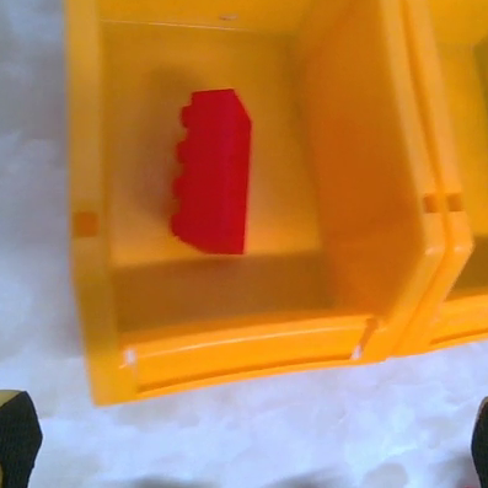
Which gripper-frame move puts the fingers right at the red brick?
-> Left by 2 cm; up by 1 cm; forward by 12 cm
